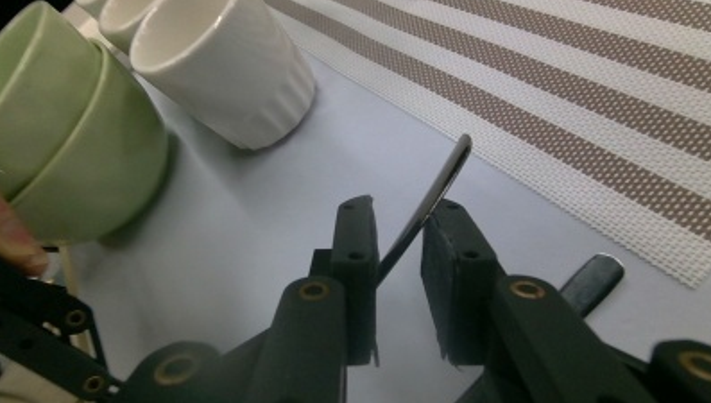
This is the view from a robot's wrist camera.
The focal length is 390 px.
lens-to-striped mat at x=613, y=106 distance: 13.8 cm
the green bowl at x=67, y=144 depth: 17.4 cm
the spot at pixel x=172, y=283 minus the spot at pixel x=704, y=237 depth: 8.8 cm
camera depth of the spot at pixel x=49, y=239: 19.4 cm
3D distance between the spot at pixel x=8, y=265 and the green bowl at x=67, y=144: 6.9 cm
